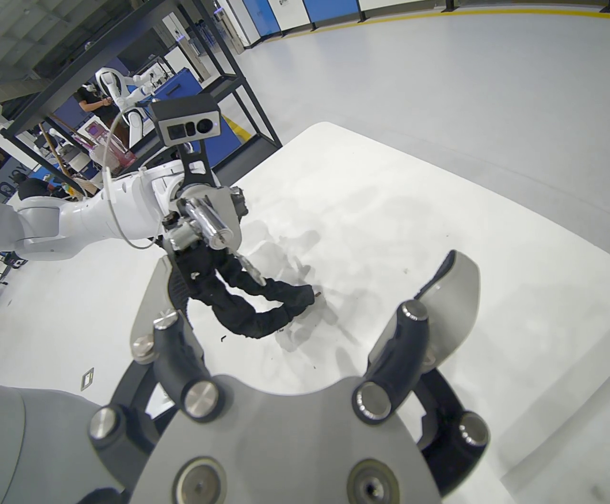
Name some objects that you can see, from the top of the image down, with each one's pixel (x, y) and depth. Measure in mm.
blue cabinet: [261, 13], 4210 mm
black metal shelf: [129, 30], 705 mm
blue cabinet: [183, 84], 1666 mm

